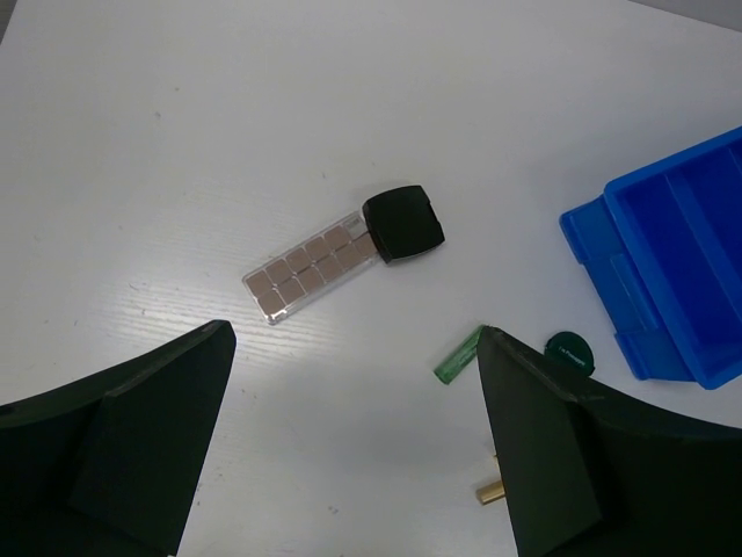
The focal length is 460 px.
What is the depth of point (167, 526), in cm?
10.6
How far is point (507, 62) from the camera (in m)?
0.504
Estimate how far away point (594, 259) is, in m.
0.451
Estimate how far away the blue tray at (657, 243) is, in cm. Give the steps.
True span ≈ 20.2 cm
Opposite edges: (651, 165), (651, 377)
Apparent span = 377 - 165 = 212 px
Distance = focal length · true span / apparent span = 460 · 20.2 / 212 = 43.8 cm
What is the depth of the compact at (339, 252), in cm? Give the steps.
True span ≈ 18.6 cm
Opposite edges: (251, 295), (431, 209)
Apparent span = √((431 - 251)² + (295 - 209)²) = 199 px
Distance = focal length · true span / apparent span = 460 · 18.6 / 199 = 43.0 cm
